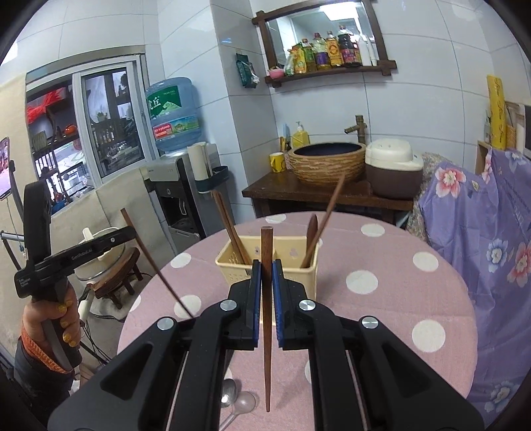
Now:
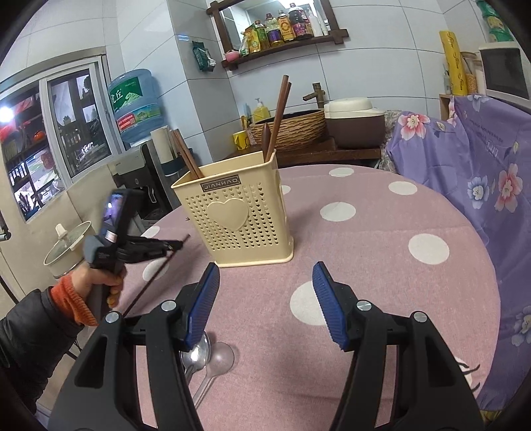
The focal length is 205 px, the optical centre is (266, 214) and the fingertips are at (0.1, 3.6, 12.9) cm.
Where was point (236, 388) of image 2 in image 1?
[252, 424]
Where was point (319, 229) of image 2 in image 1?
[342, 299]
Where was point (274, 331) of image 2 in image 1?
[288, 387]
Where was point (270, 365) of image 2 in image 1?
[281, 412]
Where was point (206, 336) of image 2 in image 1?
[235, 384]
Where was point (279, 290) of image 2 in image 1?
[298, 354]
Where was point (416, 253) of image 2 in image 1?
[416, 339]
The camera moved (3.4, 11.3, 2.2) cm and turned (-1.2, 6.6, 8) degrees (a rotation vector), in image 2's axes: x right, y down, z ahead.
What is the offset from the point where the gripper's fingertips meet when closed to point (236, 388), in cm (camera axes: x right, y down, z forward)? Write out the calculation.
In image 1: (252, 424)
Lens distortion: too large to triangulate
Estimated depth ≈ 15.1 cm
Right of the camera ≈ -3.1 cm
Down from the camera ≈ 18.0 cm
From the fingertips = (right, down, depth) - fingertips = (-3.1, 18.0, 15.1) - (0.1, 3.6, 12.9) = (-3.2, 14.4, 2.2) cm
Between the fingers? no
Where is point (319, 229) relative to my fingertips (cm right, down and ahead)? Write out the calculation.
In image 1: (342, 299)
Lens distortion: too large to triangulate
Estimated depth ≈ 34.9 cm
Right of the camera ≈ 9.4 cm
Down from the camera ≈ 2.7 cm
From the fingertips = (right, down, depth) - fingertips = (9.4, 2.7, 34.9) - (0.1, 3.6, 12.9) = (9.3, -0.9, 22.0) cm
Between the fingers? no
